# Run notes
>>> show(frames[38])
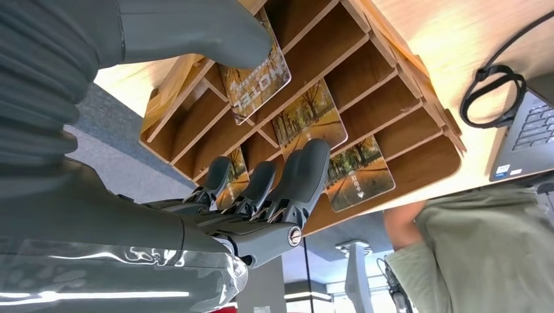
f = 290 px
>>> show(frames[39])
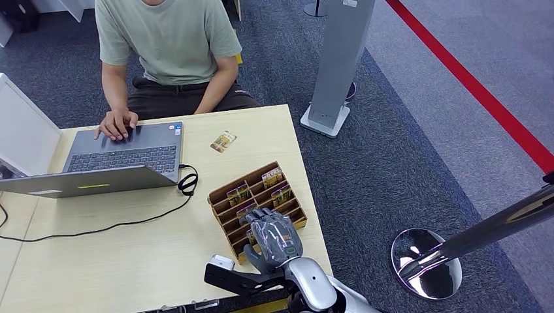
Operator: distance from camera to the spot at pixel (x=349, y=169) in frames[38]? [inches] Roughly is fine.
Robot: Depth: 10 in.
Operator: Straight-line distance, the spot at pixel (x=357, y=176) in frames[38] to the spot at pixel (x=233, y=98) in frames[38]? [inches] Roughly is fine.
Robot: They're about 5 in apart.
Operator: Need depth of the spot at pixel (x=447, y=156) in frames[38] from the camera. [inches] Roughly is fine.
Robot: That's 9 in.
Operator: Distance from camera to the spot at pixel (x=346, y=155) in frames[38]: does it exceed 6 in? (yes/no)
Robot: yes
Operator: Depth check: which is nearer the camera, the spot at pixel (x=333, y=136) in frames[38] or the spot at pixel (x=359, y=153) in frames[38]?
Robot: Closer: the spot at pixel (x=333, y=136) in frames[38]
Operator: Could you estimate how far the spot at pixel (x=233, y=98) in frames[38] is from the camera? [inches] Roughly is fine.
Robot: Looks like 9 in.
